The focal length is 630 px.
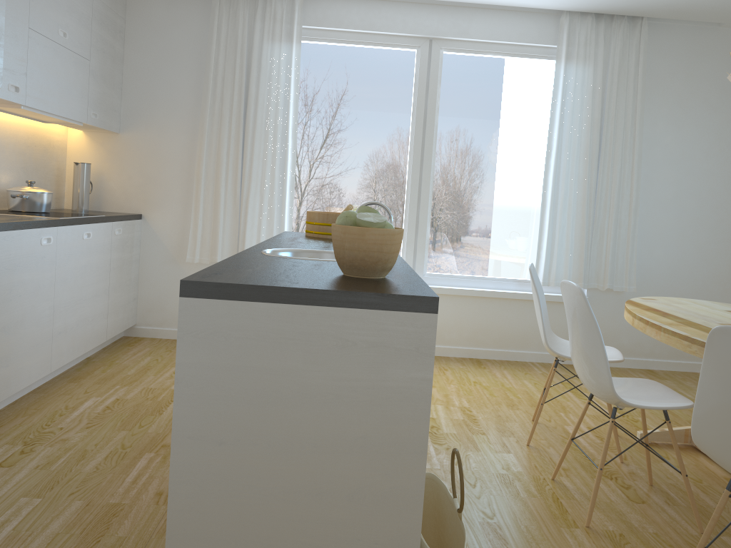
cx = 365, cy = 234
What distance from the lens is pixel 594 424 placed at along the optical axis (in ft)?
11.7

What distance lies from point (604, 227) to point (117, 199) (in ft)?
12.3

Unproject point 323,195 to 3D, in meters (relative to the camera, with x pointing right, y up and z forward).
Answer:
(-0.33, 0.31, 4.96)

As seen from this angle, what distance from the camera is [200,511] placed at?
4.87ft

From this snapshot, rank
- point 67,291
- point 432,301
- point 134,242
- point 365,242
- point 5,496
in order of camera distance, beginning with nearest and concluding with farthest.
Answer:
point 432,301 < point 365,242 < point 5,496 < point 67,291 < point 134,242

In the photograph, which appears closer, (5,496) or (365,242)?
(365,242)

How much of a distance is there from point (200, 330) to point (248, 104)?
138 inches

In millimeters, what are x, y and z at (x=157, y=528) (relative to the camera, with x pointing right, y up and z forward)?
(-709, -1004, 2154)

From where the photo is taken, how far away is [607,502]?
102 inches

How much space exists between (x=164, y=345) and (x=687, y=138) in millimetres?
4301

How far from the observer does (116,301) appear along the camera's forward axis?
174 inches

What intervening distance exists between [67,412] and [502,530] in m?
2.20

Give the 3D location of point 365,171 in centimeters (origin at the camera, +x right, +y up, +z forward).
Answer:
(0, 49, 496)

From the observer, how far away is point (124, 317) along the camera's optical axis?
461cm

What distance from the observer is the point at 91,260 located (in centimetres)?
394

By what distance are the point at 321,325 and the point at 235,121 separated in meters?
3.57

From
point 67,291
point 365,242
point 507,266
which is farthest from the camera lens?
point 507,266

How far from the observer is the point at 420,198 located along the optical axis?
16.3 feet

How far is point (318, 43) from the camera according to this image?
490cm

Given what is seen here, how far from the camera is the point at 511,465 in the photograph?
2.90m

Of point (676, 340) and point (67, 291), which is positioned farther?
point (67, 291)

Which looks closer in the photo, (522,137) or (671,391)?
(671,391)

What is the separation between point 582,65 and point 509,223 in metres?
1.32
